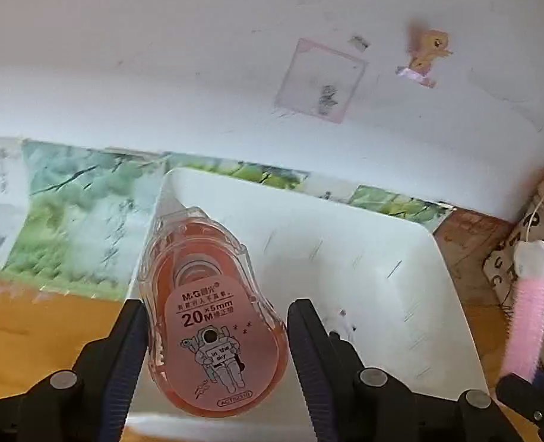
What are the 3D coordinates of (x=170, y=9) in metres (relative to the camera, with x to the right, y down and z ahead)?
(-0.077, -0.173, 0.253)

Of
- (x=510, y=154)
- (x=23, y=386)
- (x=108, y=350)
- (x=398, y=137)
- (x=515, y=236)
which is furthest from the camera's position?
(x=515, y=236)

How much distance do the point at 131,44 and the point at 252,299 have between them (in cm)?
25.7

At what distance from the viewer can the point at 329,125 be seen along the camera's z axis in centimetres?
35.1

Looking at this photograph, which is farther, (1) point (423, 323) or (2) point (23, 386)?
(1) point (423, 323)

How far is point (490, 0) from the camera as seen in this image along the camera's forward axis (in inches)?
10.64

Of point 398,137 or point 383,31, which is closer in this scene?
point 383,31

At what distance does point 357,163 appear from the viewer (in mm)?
387

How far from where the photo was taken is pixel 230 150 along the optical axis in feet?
1.161

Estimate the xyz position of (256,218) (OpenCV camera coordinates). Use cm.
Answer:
(-1.6, -0.3, 39.5)

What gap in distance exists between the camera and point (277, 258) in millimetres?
425

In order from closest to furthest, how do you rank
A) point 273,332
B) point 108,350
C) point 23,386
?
point 108,350 < point 273,332 < point 23,386

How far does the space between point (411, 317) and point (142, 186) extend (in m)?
0.337

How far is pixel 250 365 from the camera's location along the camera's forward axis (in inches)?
4.34

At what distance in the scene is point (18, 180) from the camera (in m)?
0.330

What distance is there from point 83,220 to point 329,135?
28.2 centimetres

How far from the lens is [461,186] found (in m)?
0.434

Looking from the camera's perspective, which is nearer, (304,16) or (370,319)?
(304,16)

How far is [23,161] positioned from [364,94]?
35.8 centimetres

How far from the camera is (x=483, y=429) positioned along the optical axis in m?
0.060

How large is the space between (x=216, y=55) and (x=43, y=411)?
294 millimetres

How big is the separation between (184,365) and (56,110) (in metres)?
0.295

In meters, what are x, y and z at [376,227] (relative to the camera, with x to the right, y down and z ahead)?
(0.121, 0.007, 0.412)
